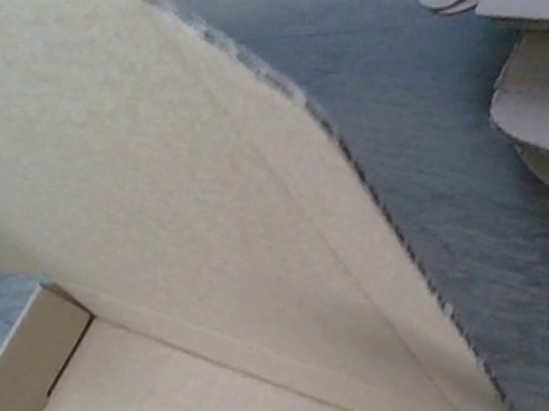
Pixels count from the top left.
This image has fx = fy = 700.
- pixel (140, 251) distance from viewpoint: 0.178 m
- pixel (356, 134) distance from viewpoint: 0.287 m
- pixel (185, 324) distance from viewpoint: 0.232 m
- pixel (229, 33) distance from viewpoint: 0.383 m
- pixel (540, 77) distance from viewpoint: 0.233 m
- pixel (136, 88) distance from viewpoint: 0.099 m
